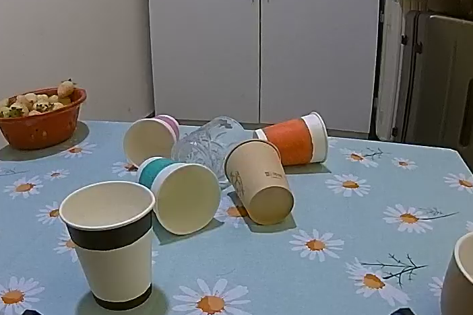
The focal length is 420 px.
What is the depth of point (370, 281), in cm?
35.6
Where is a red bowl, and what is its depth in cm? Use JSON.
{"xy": [48, 129], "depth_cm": 64.4}
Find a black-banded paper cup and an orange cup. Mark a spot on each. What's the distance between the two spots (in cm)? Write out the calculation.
Black-banded paper cup: at (116, 269), depth ≈ 31.0 cm
Orange cup: at (299, 141), depth ≈ 54.1 cm
Gap in the image plane ≈ 23.1 cm
Depth gap = 54.1 − 31.0 = 23.1 cm
Total distance = √(gap in the image plane² + depth gap²) = √(23.1² + 23.1²) = 32.7 cm
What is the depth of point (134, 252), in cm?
31.1
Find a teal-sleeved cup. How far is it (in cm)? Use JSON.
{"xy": [186, 190], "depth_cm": 41.9}
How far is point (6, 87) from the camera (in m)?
0.996
